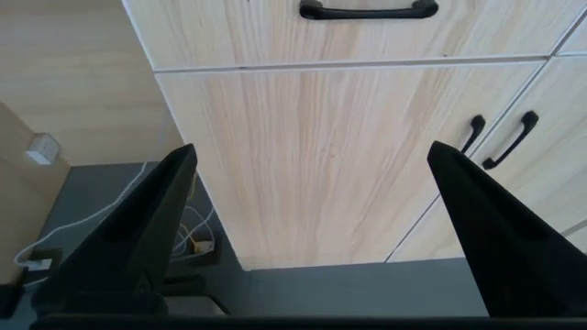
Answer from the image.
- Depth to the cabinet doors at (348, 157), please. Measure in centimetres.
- Somewhere near 51.0 cm.
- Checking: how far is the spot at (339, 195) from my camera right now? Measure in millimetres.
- Roughly 634 mm.
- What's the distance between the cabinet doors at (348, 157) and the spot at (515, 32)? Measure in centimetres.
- I get 27.1 cm.
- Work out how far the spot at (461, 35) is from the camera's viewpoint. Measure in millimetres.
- Maybe 334 mm.
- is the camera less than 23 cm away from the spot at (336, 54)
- No
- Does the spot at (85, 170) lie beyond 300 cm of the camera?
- No
